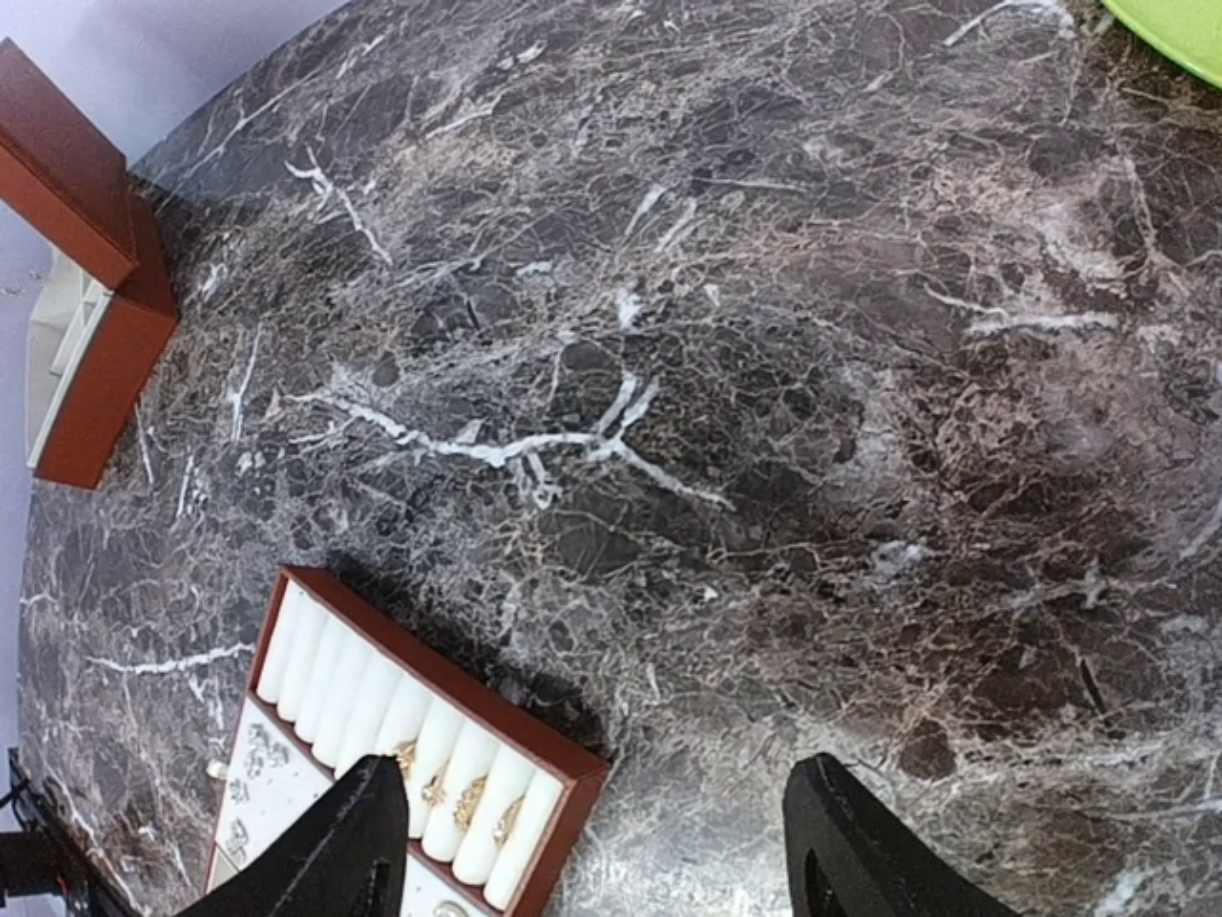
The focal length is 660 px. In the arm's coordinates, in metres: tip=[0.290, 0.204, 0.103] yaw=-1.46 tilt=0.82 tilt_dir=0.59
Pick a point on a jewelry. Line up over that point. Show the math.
Jewelry: at (468, 801)
Spot straight below the gripper: (743, 714)
Error right in the image ≈ -0.081 m
Error up in the image ≈ -0.030 m
Image right, in the arm's axes = (cos(yaw), sin(yaw)) = (cos(-1.46), sin(-1.46)) = (0.111, -0.994)
Image up, in the arm's axes = (-sin(yaw), cos(yaw)) = (0.994, 0.111)
Move = error right * image right + error up * image up = -0.081 * (0.111, -0.994) + (-0.030) * (0.994, 0.111) = (-0.039, 0.077) m
Goal = tip + move = (0.290, 0.204) + (-0.039, 0.077) = (0.251, 0.281) m
Length of the move = sqrt((-0.039)^2 + 0.077^2) = 0.086 m
Lined up before moving (within 0.02 m)? 0.086 >= 0.02, so no
